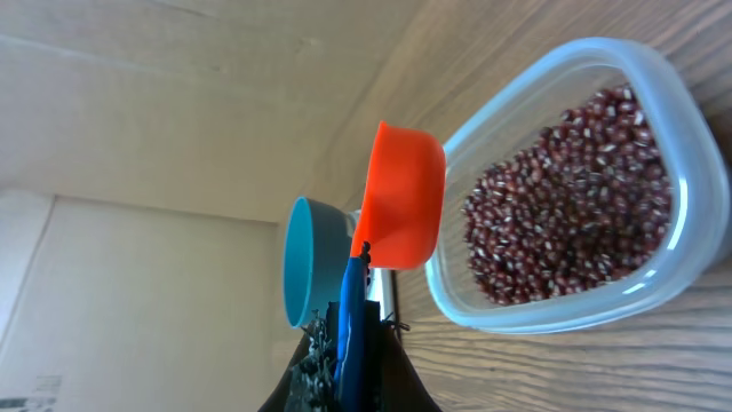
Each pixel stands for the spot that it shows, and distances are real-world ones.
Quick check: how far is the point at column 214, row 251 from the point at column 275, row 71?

788 mm or so.

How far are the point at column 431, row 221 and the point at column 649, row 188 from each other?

About 102 mm.

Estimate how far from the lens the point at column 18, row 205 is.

Estimated at 1021 mm.

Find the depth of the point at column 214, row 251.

Its depth is about 1184 mm.

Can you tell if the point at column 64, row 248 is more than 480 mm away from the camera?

Yes.

